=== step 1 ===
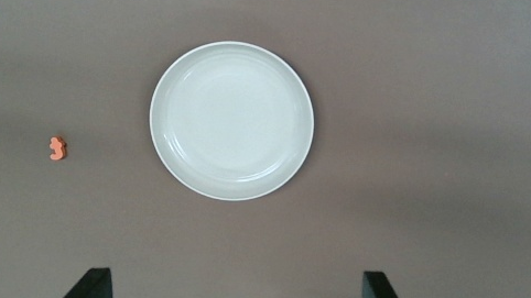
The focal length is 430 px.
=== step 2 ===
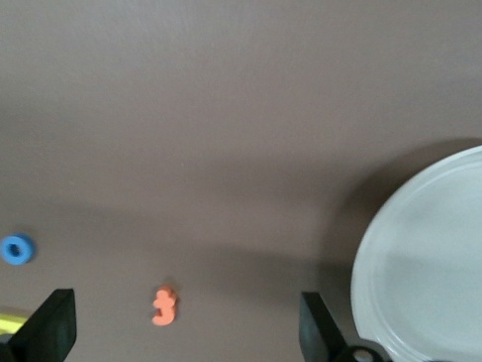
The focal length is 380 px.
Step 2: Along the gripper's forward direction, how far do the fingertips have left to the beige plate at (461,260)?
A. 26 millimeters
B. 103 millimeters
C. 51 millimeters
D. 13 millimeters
B
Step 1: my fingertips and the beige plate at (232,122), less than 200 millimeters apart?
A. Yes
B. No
B
